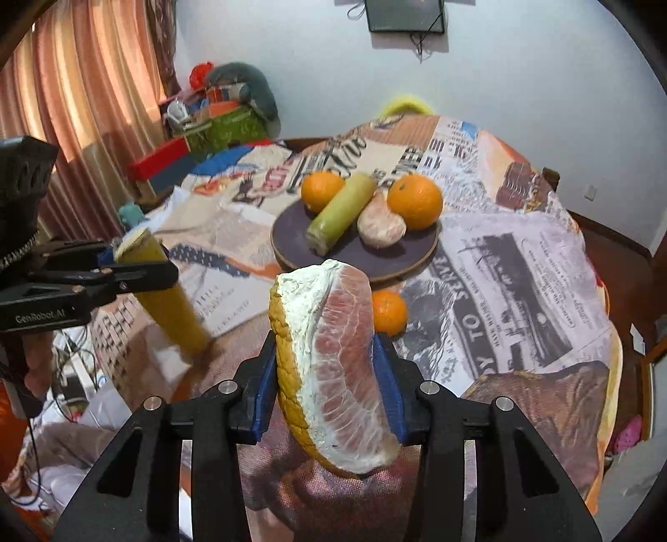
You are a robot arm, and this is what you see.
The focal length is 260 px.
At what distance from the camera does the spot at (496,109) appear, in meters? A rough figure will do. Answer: 0.93 meters.
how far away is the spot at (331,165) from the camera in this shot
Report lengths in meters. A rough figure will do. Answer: 0.47 meters.
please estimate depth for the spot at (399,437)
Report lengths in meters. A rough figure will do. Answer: 0.06 meters.
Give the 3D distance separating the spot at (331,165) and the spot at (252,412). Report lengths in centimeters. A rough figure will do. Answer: 48 centimeters.
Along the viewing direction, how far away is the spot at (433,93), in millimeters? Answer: 1049 millimeters.
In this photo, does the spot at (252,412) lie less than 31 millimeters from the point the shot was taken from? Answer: No.
